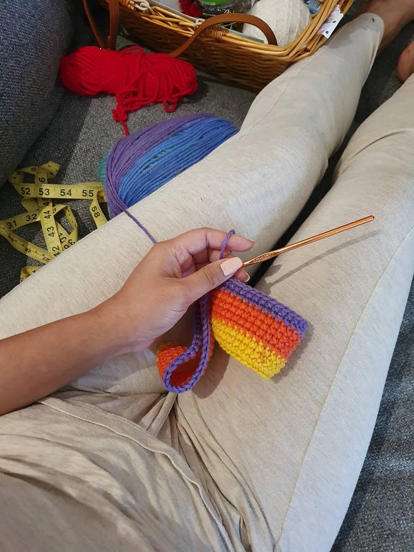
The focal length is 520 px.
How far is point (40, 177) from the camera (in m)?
0.651
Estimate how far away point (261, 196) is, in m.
0.503
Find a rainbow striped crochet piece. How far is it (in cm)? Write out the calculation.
Location: (234, 334)
Edges: (157, 364), (294, 312)
Span in pixels = √((294 - 157)² + (364 - 312)²) = 147 px
Physical span ≈ 12.0 cm
Distance = focal length · physical span / span in pixels = 520 · 12.0 / 147 = 42.4 cm
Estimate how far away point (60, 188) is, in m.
0.647
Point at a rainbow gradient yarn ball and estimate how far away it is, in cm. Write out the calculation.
Location: (158, 156)
Edges: (105, 188), (222, 119)
Span in pixels = √((222 - 105)² + (188 - 119)²) = 136 px
Physical span ≈ 15.6 cm
Distance = focal length · physical span / span in pixels = 520 · 15.6 / 136 = 59.6 cm
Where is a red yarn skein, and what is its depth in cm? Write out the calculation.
Location: (128, 78)
Edges: (60, 70), (197, 85)
Span in pixels = √((197 - 60)² + (85 - 70)²) = 138 px
Physical span ≈ 18.1 cm
Distance = focal length · physical span / span in pixels = 520 · 18.1 / 138 = 68.2 cm
